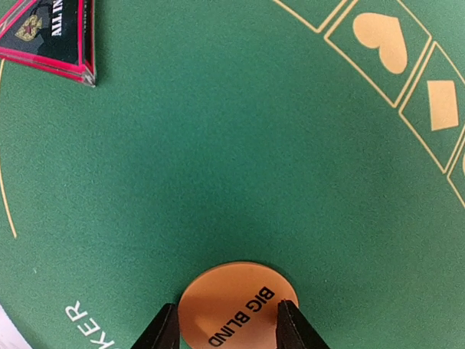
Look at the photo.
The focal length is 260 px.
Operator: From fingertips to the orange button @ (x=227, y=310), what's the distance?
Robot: Around 0.1 in, I'd say.
